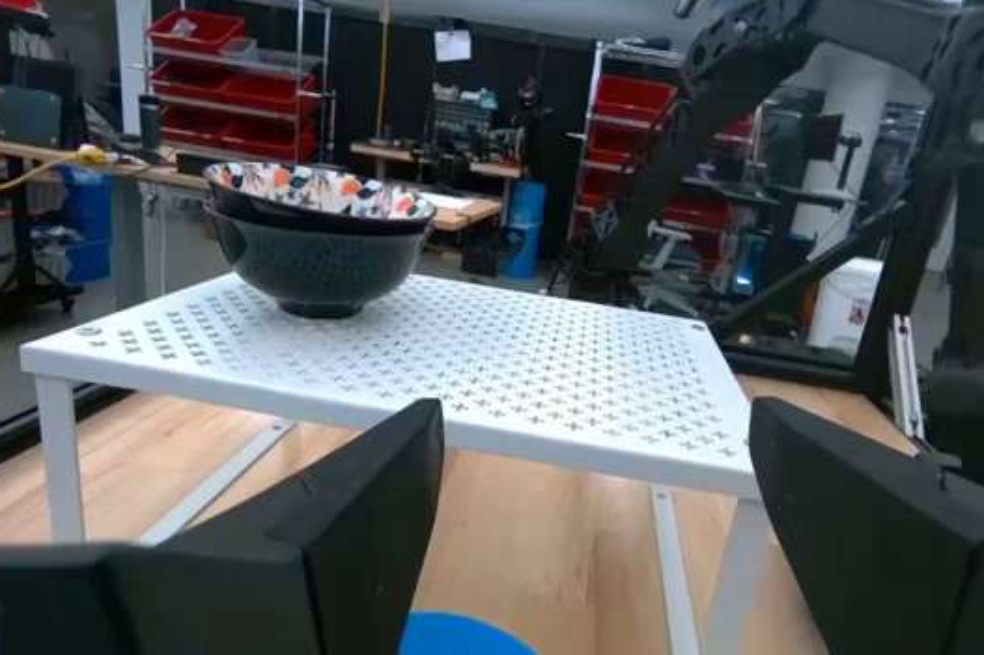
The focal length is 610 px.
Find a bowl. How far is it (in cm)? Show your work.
Pixel: (322, 271)
Opposite edges: (229, 260), (403, 278)
Size in the image = sqrt((403 - 229)**2 + (278 - 260)**2) = 175 px
True size ~ 8.8 cm
Distance from the camera = focal length * true size / size in the image = 610 * 8.8 / 175 = 30.7 cm
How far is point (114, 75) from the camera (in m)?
3.417
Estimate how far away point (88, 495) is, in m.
0.368
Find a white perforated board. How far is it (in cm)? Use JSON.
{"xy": [577, 385], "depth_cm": 29.1}
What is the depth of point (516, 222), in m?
3.330
